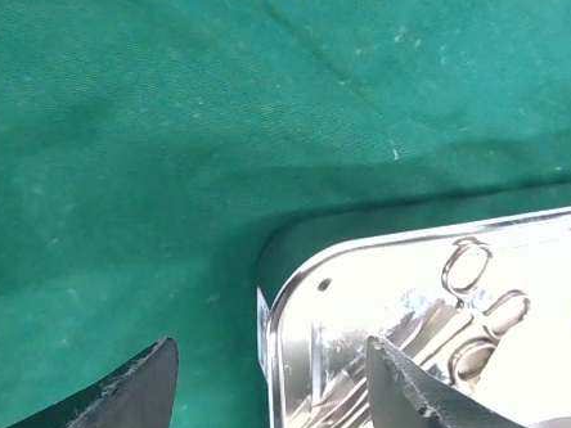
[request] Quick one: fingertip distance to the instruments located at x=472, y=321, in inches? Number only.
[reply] 5.5
